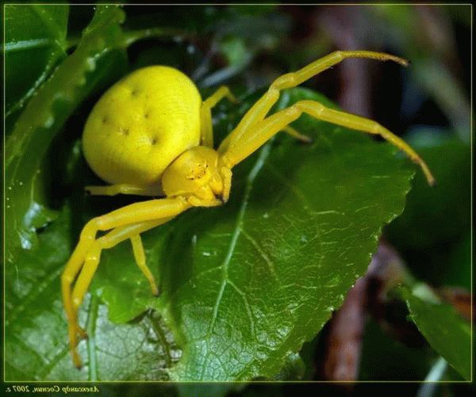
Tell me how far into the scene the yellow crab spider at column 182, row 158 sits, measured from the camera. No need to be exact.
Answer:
About 5 cm.
